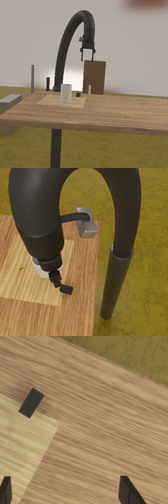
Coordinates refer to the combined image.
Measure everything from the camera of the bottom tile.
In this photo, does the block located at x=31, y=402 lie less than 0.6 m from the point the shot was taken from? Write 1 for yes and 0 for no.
1
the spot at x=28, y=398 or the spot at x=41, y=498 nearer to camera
The spot at x=28, y=398.
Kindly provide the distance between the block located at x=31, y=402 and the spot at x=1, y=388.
0.059 m.
